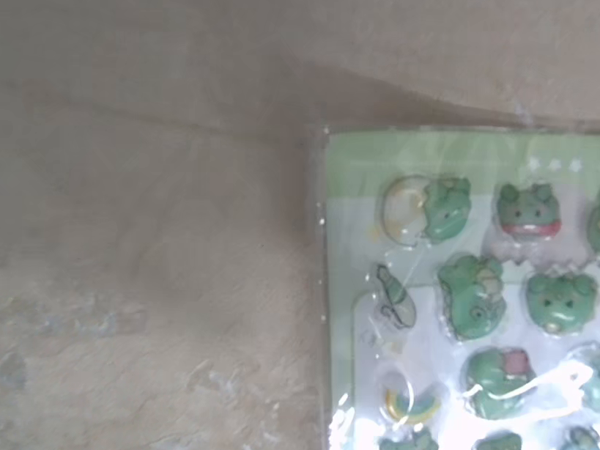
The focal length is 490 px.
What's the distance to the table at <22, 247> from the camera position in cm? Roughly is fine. 13 centimeters
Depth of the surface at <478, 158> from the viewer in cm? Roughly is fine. 10 centimeters
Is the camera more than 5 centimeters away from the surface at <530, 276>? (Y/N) Y
